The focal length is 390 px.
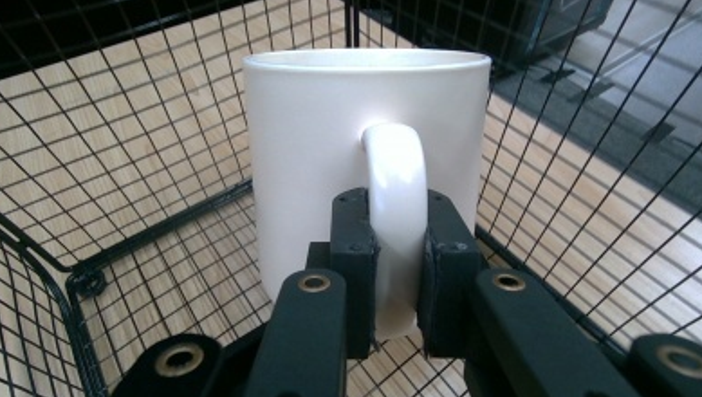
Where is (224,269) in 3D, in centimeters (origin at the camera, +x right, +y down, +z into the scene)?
(-7.1, 4.0, 22.0)

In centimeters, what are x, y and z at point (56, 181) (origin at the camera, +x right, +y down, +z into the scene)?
(-20.0, -1.2, 26.8)

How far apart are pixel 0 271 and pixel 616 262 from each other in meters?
0.349

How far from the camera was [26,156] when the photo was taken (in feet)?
0.930

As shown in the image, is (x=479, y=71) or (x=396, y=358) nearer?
(x=479, y=71)

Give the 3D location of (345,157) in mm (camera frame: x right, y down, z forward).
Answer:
(-1, -10, 92)

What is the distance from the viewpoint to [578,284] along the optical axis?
21.0 cm

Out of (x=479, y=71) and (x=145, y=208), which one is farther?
(x=145, y=208)

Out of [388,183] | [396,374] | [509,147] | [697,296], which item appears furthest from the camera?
[509,147]

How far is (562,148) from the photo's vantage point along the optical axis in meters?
0.276

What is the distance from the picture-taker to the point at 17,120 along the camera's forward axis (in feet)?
1.023

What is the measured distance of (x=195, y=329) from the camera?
0.651 ft

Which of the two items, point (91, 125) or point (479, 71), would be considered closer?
point (479, 71)

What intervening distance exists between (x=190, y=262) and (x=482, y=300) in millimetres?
195

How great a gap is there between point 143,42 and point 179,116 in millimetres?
132

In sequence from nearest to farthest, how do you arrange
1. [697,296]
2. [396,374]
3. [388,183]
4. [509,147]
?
[388,183]
[396,374]
[697,296]
[509,147]

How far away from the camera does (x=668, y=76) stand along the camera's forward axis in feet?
4.343

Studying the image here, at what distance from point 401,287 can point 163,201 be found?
217 mm

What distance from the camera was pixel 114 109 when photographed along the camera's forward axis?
1.051 ft

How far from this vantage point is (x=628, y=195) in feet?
0.814

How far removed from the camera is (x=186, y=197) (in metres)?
0.256

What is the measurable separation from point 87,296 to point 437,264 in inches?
8.30
